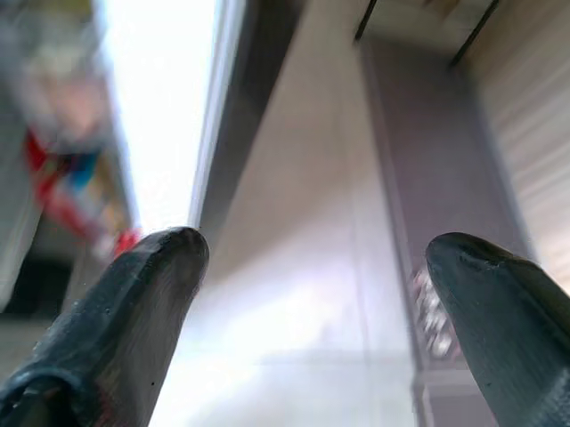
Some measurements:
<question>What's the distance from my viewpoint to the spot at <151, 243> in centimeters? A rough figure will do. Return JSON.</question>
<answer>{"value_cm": 8}</answer>
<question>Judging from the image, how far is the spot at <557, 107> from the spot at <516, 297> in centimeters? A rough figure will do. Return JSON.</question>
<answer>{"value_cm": 118}</answer>
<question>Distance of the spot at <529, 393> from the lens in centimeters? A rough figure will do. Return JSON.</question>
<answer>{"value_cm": 6}</answer>
